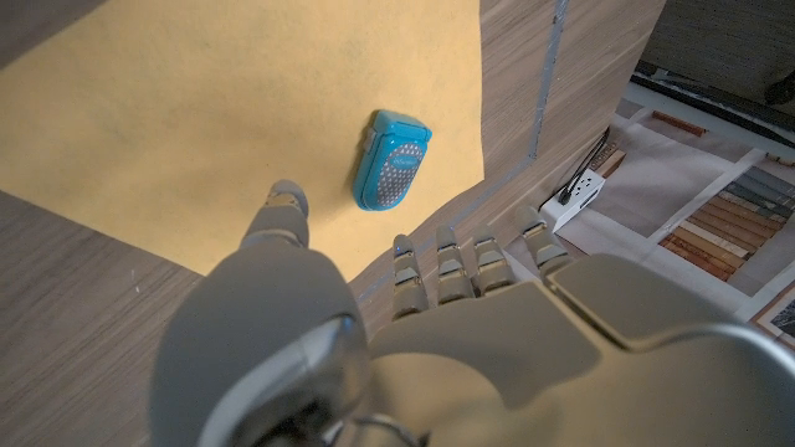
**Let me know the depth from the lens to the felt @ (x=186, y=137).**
0.169 m

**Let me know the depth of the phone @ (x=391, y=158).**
0.241 m

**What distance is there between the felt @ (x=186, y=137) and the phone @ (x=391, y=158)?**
0.144 m

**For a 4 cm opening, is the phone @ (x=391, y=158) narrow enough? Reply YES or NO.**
NO

